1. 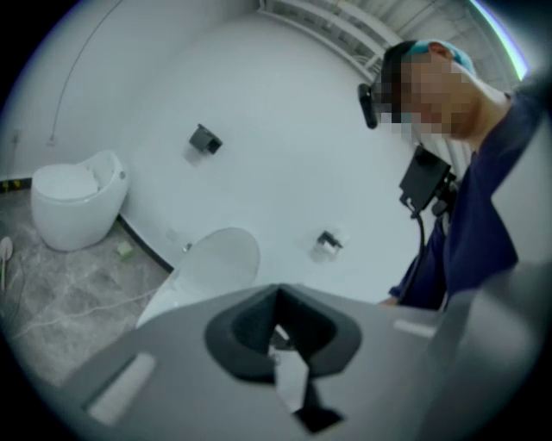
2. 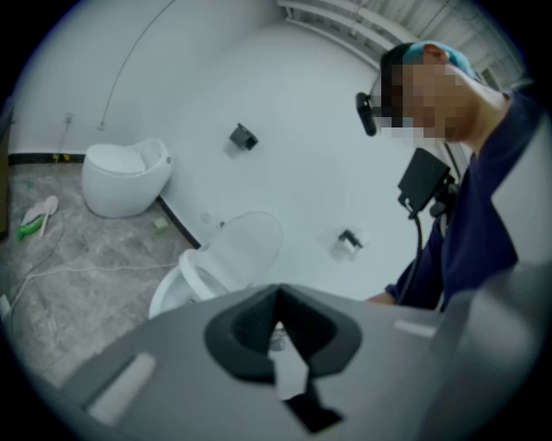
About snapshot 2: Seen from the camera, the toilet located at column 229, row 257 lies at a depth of sixty-nine centimetres.
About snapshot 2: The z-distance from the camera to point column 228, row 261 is sixty-eight centimetres.
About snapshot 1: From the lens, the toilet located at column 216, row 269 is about fifty-eight centimetres away.
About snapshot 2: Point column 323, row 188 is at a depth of ninety centimetres.
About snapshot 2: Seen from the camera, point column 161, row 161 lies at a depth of sixty-eight centimetres.
